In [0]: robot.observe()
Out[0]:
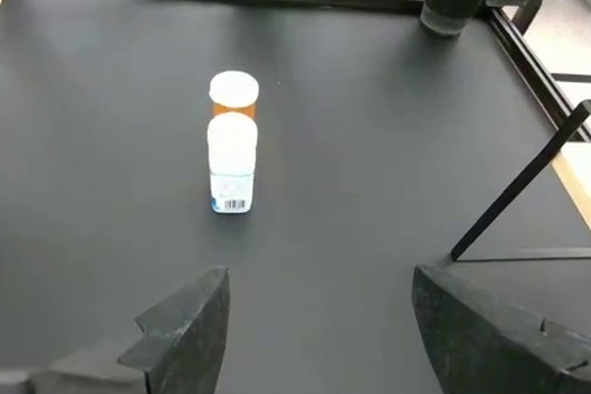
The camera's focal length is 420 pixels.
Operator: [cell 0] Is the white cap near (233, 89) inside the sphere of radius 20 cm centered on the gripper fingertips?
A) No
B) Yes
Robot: A
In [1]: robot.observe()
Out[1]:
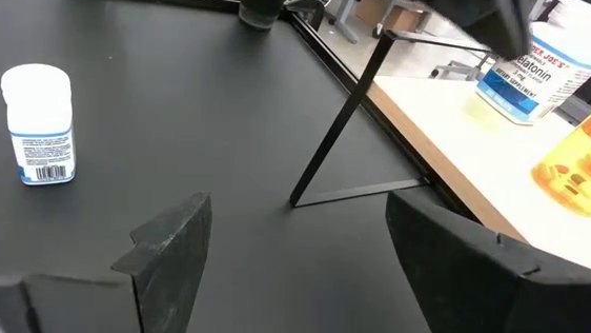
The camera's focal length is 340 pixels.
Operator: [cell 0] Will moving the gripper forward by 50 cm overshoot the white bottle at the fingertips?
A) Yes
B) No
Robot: A
